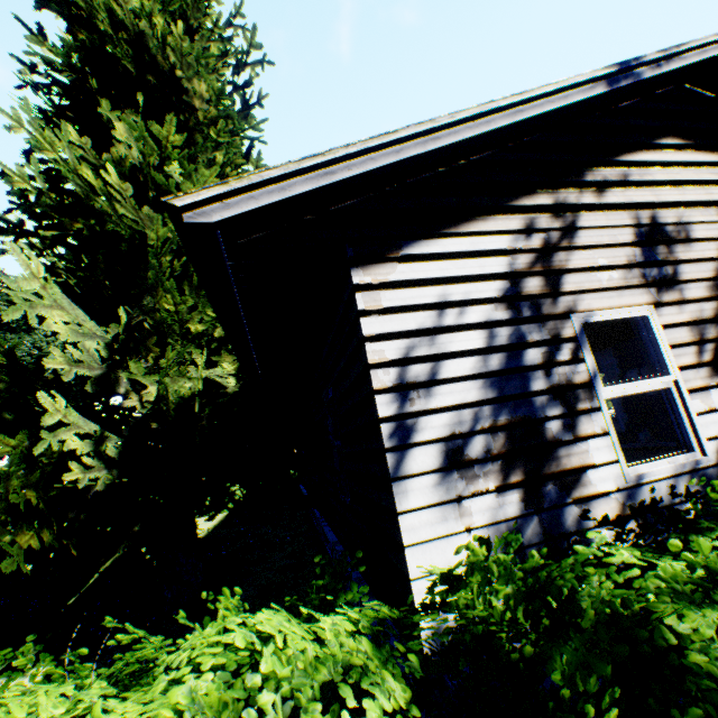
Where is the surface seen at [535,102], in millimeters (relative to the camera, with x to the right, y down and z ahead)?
(1699, -2464, 3451)

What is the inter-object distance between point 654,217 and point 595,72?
1.69m

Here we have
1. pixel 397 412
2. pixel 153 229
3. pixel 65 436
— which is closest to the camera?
pixel 397 412

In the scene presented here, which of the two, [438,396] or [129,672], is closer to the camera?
[129,672]

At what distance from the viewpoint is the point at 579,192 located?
13.1 ft

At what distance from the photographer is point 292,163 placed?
2.62 meters

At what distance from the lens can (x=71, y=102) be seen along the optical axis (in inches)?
375

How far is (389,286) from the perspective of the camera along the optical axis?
126 inches

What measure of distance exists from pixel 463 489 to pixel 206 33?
47.0 ft

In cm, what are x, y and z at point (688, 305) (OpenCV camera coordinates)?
(354, -57, 386)

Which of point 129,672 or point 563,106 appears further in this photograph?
point 563,106

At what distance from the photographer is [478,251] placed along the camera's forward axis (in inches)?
138

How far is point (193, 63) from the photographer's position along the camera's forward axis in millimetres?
9266

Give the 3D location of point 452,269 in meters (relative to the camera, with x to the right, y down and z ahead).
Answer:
(0.88, -0.84, 3.38)

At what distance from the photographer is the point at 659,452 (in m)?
10.1

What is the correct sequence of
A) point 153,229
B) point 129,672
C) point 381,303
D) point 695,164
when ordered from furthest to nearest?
point 153,229
point 695,164
point 381,303
point 129,672

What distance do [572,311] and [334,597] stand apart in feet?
21.8

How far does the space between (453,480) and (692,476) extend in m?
2.36

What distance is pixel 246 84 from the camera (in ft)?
37.9

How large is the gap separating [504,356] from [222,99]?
12.1 metres

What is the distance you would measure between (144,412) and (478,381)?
6.21 m

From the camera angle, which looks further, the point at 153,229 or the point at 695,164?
the point at 153,229

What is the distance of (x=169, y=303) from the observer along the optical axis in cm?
693
